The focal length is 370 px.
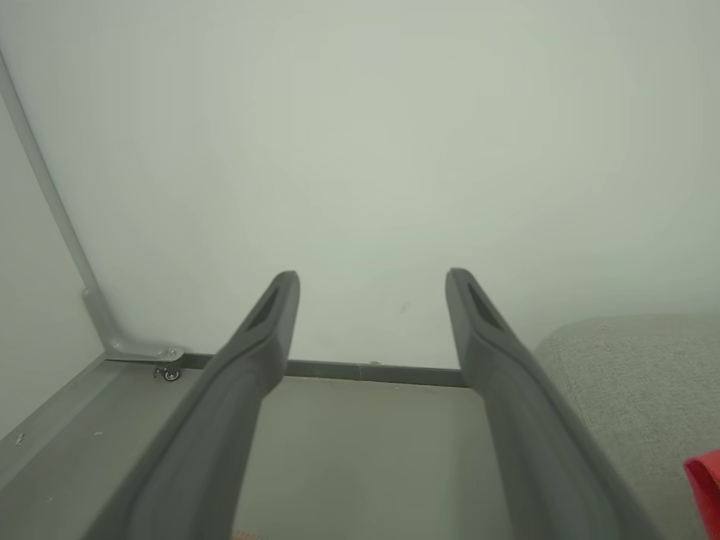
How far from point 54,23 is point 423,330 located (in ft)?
2.968

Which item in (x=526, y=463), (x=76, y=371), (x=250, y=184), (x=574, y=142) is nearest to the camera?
(x=526, y=463)

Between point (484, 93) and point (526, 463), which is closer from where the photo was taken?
point (526, 463)

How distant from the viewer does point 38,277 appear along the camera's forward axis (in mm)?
796

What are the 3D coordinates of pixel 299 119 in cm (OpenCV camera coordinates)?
(-10.1, -25.4, 65.1)

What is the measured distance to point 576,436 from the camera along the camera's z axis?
5.9 cm

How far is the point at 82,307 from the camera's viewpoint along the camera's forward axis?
894mm

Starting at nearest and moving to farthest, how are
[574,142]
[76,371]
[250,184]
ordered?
1. [574,142]
2. [250,184]
3. [76,371]

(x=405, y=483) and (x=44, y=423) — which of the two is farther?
(x=44, y=423)

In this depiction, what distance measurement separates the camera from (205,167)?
2.402ft

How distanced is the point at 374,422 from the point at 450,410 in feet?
0.538

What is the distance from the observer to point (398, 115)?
0.611 meters

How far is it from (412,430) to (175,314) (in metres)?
0.634

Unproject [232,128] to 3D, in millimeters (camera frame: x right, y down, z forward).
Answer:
(-229, -254, 687)

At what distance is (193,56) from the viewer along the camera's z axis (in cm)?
64.7

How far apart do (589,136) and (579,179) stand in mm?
64

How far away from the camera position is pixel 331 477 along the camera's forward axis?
0.661 metres

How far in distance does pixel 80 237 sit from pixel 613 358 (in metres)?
1.067

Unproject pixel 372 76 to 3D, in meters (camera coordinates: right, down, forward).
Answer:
(0.020, -0.297, 0.596)

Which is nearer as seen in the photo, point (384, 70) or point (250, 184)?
point (384, 70)

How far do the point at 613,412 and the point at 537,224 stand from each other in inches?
15.22

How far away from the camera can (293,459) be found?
70.2cm

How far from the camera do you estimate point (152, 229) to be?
0.823 meters
